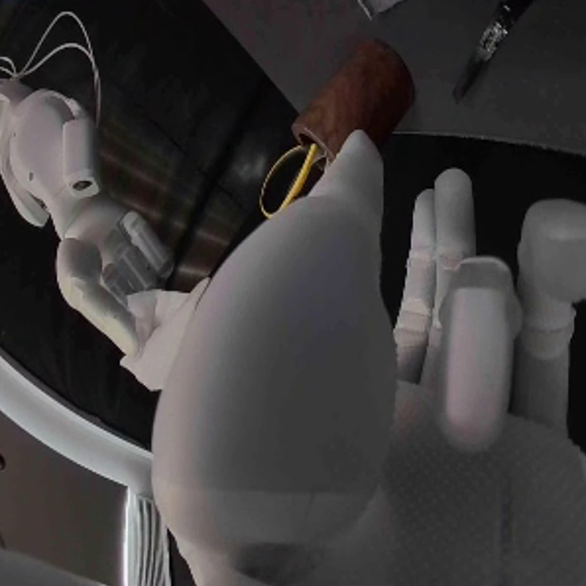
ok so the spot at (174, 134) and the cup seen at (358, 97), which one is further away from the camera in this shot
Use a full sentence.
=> Between the cup seen at (358, 97) and the spot at (174, 134), the one that lies farther from the camera is the spot at (174, 134).
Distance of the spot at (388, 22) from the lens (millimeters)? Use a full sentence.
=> Looking through the camera, the spot at (388, 22) is about 202 mm away.
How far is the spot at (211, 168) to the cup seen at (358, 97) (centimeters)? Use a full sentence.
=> The 3D distance between the spot at (211, 168) and the cup seen at (358, 97) comes to 97.1 cm.
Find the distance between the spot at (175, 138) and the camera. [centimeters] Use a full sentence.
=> Measured from the camera, the spot at (175, 138) is 98.9 cm away.
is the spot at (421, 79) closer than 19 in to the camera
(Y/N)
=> Y
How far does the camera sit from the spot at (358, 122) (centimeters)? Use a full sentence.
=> Looking through the camera, the spot at (358, 122) is about 24.0 cm away.
